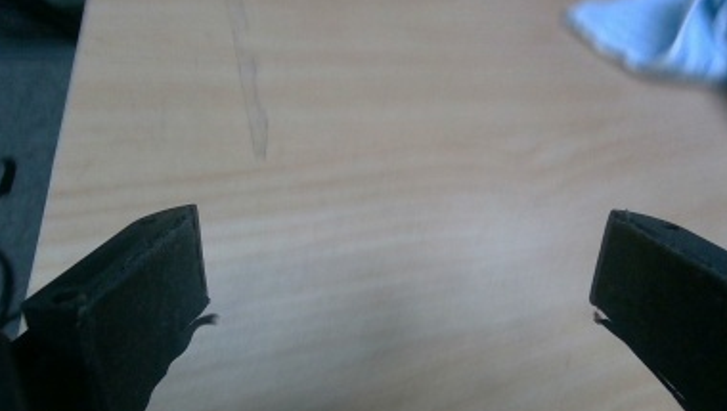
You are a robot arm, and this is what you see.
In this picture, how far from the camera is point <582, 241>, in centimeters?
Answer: 17.8 centimeters
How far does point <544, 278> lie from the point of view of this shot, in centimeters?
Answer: 16.8 centimeters
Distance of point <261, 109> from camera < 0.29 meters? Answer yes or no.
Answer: Yes
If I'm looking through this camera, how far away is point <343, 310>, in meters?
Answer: 0.149 meters
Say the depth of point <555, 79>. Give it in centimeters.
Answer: 24.7 centimeters
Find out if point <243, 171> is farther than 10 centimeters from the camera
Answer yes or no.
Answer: Yes
